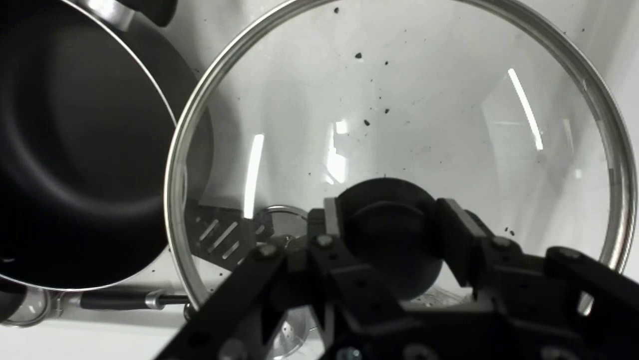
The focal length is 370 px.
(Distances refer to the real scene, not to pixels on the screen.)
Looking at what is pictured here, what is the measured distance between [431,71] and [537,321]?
0.292m

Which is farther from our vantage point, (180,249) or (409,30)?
(409,30)

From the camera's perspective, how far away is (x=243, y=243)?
389mm

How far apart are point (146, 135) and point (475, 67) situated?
33.2 cm

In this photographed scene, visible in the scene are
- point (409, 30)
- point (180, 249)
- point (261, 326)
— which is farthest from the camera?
point (409, 30)

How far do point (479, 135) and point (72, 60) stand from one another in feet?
1.332

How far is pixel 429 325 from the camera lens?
3.60 inches

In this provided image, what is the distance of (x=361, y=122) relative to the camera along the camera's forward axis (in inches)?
14.19

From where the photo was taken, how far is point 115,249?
375mm

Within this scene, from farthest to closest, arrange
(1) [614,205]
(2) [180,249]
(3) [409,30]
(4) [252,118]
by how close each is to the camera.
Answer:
(4) [252,118], (3) [409,30], (2) [180,249], (1) [614,205]

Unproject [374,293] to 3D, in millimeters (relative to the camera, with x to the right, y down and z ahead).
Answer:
(14, 29, 94)

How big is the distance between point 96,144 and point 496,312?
42.3 centimetres

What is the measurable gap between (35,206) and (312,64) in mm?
337

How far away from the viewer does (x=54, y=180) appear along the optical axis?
0.408 meters

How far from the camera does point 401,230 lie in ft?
0.509

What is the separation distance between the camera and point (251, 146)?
377 millimetres

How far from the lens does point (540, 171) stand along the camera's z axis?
358 mm

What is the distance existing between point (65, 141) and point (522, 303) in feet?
1.484

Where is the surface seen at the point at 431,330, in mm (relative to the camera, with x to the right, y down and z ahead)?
(27, 37, 90)

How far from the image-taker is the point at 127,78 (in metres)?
0.365

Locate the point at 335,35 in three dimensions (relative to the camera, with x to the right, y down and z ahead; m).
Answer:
(0.014, -0.131, 0.332)

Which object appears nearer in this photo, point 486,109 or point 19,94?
point 486,109
